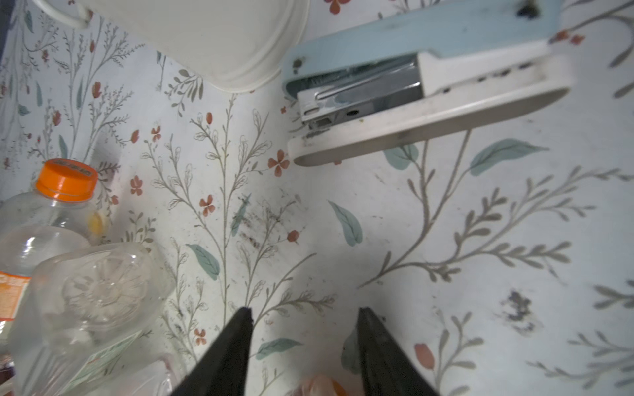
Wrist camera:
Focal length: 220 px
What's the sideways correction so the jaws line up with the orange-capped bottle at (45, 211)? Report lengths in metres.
left by 0.195 metres

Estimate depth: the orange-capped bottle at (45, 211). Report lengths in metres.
around 0.168 metres

